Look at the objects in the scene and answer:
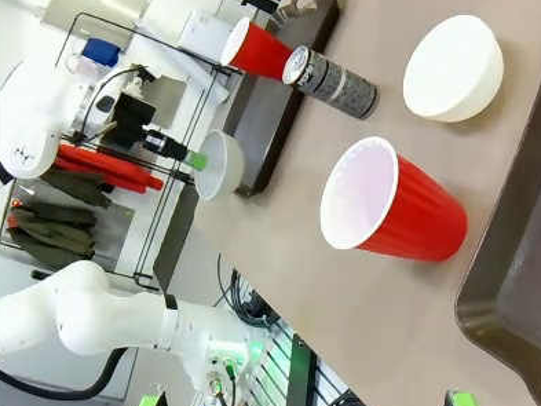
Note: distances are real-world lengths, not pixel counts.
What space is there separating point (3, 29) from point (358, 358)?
162.00 inches

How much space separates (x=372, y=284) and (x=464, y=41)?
26.5cm

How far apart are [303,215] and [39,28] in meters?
3.79

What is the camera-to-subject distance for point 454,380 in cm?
37.5

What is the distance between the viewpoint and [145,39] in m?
3.86

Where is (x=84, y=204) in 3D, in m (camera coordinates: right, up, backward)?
(-1.560, 0.014, -4.008)

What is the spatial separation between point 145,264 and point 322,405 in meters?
3.72

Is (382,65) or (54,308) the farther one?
(54,308)

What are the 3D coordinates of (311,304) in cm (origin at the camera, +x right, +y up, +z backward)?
(5.0, -12.4, -59.7)

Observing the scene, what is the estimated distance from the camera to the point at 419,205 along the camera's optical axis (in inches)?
15.10

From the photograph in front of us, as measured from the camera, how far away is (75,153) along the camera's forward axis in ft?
12.47

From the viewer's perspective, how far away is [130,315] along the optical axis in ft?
3.00

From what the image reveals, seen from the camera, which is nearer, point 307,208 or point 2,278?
point 307,208

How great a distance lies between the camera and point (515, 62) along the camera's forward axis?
43.1cm

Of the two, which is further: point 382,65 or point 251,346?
point 251,346

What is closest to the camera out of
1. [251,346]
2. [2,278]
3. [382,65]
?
[382,65]

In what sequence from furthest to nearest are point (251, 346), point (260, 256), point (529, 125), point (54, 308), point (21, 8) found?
point (21, 8), point (251, 346), point (54, 308), point (260, 256), point (529, 125)

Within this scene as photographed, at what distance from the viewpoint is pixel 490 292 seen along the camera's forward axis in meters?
0.37

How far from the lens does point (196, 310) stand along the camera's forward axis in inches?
39.27

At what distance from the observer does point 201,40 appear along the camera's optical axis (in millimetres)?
3511

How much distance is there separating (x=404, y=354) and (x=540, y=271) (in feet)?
0.51

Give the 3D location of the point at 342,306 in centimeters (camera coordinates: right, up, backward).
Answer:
(8.0, -11.5, -54.6)

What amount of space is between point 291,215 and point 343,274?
0.18 m
